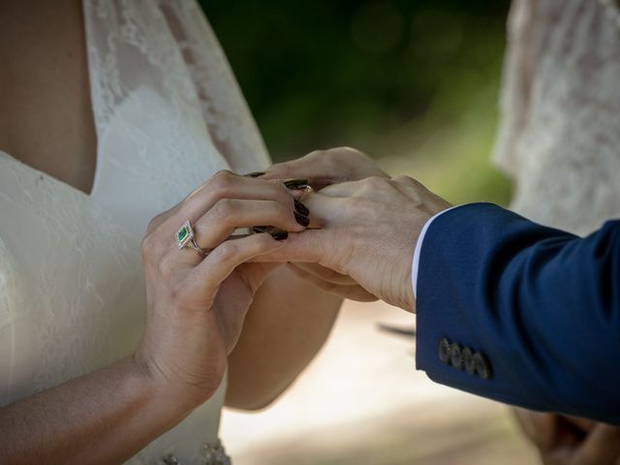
### Quick one: depth of the spot at (586, 386) in millimeters? Just the number.
887

### Determine the distance from the white shirt cuff at (419, 250) to the spot at (586, 386). In millimeters, please. Just the number.
157

### Compute the depth of the white shirt cuff in camera coordinates. In millimeters, please. Just the number.
984

### Need to know how much deeper the spot at (157, 200) is than the spot at (477, 220). In millimeters, please. Just the number.
236

### What is the distance between the spot at (477, 220) and the spot at (157, 200), measured point to point in millimeters? Just the number.
332

### please estimate depth for the spot at (286, 374)
In millimeters, please. Just the number.
1297

